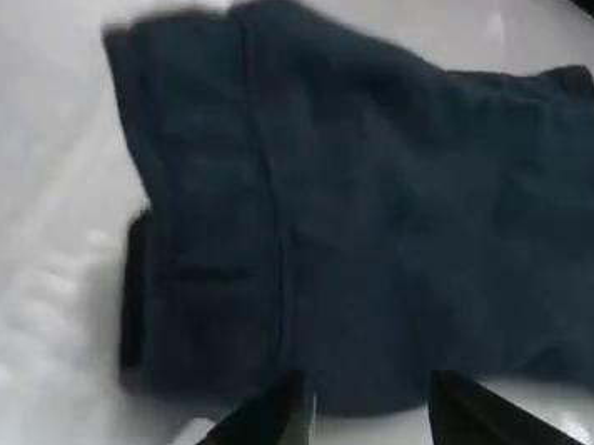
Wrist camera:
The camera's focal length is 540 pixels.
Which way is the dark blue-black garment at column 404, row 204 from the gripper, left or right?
Easy: right.

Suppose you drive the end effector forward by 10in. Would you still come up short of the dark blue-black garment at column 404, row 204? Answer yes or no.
No

